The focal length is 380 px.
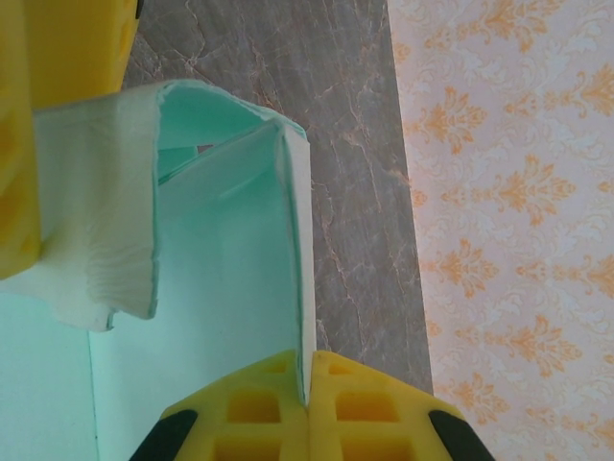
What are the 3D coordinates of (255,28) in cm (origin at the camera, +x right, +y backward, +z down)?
(-3.2, -21.8, -11.6)

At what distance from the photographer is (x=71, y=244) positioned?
0.07 metres

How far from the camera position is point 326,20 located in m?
0.27

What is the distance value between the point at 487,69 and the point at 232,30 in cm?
22.1

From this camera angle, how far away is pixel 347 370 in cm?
7.9

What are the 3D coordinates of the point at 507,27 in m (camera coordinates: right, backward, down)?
(0.158, -0.297, -0.160)

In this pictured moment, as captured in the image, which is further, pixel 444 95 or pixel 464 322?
pixel 464 322

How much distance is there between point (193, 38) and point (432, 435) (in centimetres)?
19.9

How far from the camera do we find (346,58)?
28.4 centimetres

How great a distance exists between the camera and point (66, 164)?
7.0 centimetres

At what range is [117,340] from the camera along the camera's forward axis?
0.490ft

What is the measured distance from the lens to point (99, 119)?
6.7cm

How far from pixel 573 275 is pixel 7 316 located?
371 mm

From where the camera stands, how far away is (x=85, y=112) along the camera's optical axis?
68 millimetres

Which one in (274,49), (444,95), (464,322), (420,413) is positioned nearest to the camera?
(420,413)

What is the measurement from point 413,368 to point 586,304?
0.16m
